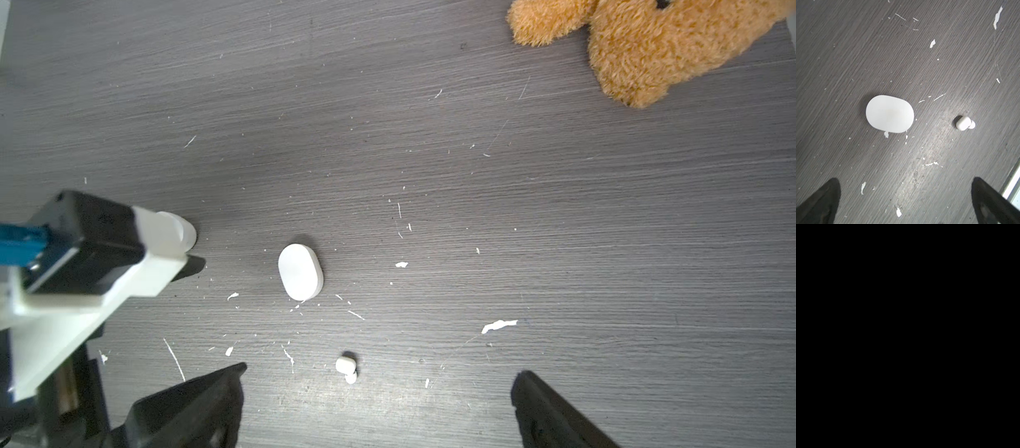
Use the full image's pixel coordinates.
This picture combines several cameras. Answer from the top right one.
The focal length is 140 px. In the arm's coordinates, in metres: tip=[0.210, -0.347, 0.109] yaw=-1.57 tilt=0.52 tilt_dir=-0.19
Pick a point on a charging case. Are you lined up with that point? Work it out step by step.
Charging case: pixel (889, 114)
Going straight down, the gripper lands at: (895, 150)
Offset right in the picture ≈ -0.008 m
Offset up in the picture ≈ 0.048 m
Picture right, in the arm's axes = (cos(yaw), sin(yaw)) = (cos(-1.57), sin(-1.57)) = (0.001, -1.000)
Picture up, in the arm's axes = (-sin(yaw), cos(yaw)) = (1.000, 0.001)
Move = offset right × picture right + offset up × picture up = -0.008 × (0.001, -1.000) + 0.048 × (1.000, 0.001) = (0.048, 0.008) m
New position = tip + move = (0.210, -0.347) + (0.048, 0.008) = (0.258, -0.339) m
Distance to move = √(0.048² + 0.008²) = 0.049 m
Lined up (within 0.02 m)? 0.049 ≥ 0.02, so no
